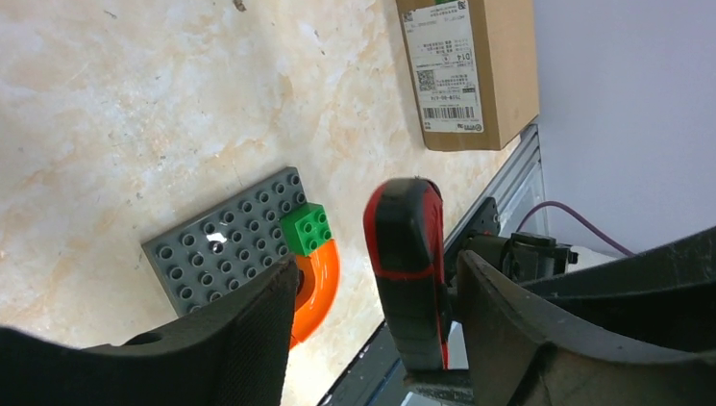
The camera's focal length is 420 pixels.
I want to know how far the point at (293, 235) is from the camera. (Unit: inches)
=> I'd estimate 13.0 inches.
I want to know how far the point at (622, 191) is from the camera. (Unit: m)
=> 0.715 meters from the camera.
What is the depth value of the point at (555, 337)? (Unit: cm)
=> It's about 7.2 centimeters away.
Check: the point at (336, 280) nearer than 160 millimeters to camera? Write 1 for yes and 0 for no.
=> 0
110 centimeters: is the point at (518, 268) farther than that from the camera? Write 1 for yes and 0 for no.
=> 0
